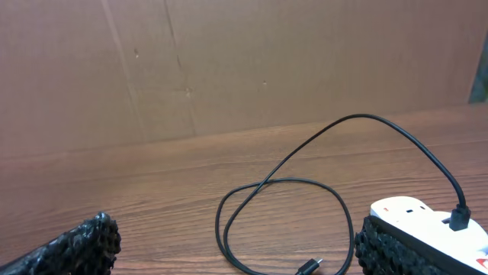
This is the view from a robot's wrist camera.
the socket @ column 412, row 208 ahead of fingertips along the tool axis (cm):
16
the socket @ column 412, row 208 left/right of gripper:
right
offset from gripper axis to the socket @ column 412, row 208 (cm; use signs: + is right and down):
20, 13
